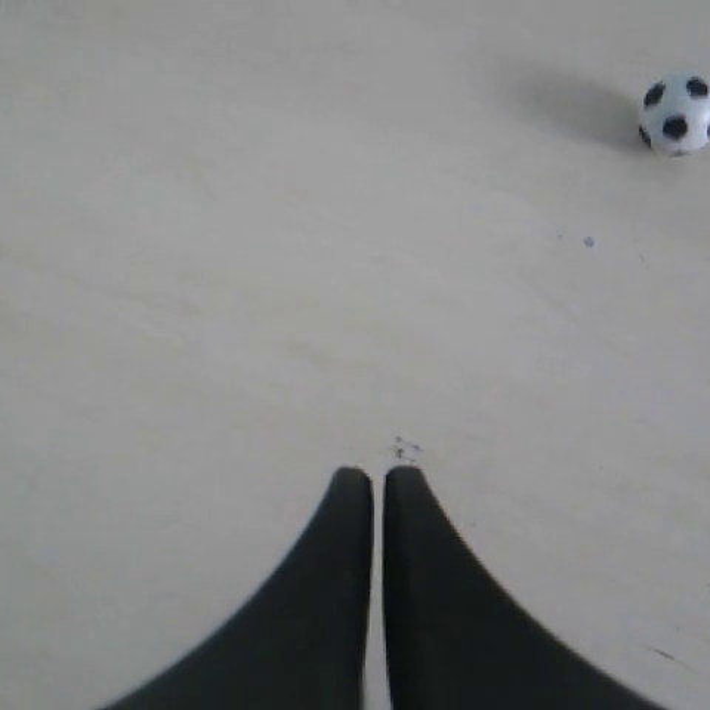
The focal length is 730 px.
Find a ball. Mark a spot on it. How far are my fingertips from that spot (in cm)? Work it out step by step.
Where the fingertips would meet: pixel (384, 519), depth ≈ 12.0 cm
Ball: pixel (682, 113), depth ≈ 32.7 cm
Forward = object depth − fingertip depth = 32.7 − 12.0 = 20.7 cm
Right of the fingertips ≈ 13.2 cm
Down from the fingertips ≈ -12.7 cm
Straight-line distance = √(forward² + right² + down²) = √(20.7² + 13.2² + (-12.7)²) = 27.6 cm
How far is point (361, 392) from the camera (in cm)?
30.9
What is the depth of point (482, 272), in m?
0.330
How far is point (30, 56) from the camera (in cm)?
39.0
